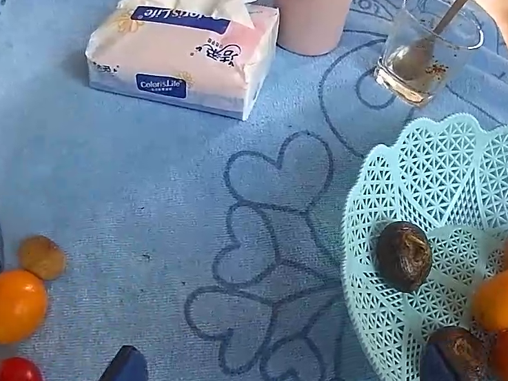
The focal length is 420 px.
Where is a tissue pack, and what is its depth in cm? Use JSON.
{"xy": [158, 50], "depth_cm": 25.8}
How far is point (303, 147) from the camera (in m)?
0.290
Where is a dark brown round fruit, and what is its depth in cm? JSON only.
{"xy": [404, 255], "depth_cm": 23.5}
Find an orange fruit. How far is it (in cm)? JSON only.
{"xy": [13, 299], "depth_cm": 19.2}
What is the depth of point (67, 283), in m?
0.227
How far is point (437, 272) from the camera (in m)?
0.265
